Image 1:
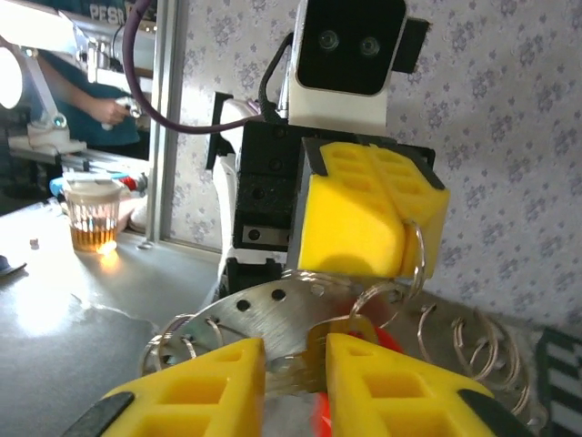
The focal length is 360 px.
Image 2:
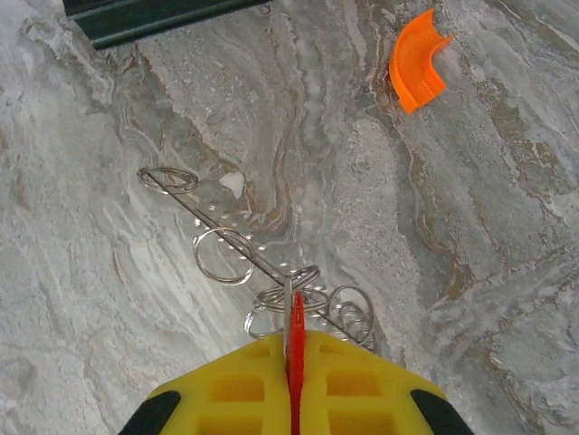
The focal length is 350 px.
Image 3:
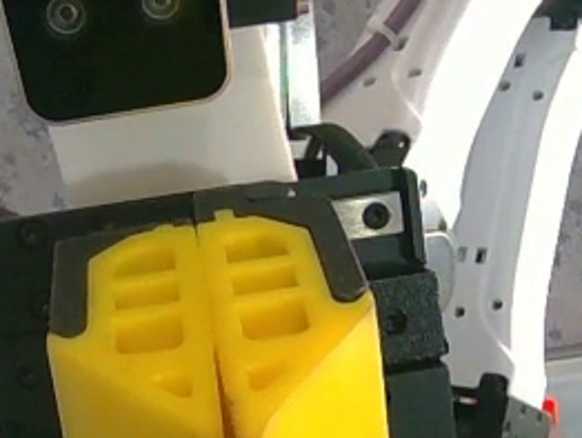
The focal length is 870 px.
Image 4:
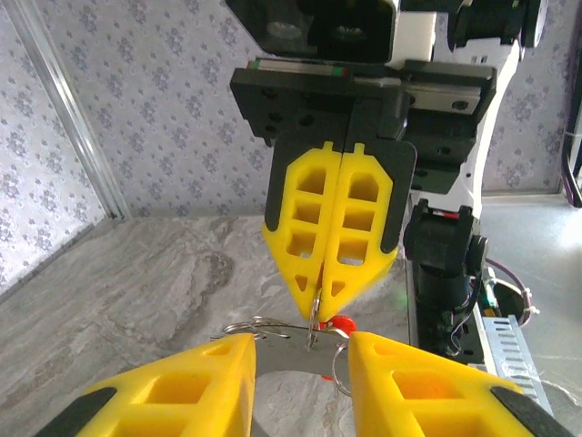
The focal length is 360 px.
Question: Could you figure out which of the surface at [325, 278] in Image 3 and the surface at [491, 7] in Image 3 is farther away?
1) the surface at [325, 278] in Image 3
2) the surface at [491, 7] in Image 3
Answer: 2

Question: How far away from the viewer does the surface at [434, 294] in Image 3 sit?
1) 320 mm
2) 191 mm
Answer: 2

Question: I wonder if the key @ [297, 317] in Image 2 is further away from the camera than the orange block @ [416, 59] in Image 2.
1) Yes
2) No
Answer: 2

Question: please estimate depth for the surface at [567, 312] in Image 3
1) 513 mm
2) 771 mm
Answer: 2

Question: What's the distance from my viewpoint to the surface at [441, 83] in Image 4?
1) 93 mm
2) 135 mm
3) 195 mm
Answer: 2

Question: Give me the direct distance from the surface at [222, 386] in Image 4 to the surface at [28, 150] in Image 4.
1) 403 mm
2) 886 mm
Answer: 2

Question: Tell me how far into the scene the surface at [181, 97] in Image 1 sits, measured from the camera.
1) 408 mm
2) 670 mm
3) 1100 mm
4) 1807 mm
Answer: 2

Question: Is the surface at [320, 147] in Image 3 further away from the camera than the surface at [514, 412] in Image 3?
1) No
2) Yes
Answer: 1

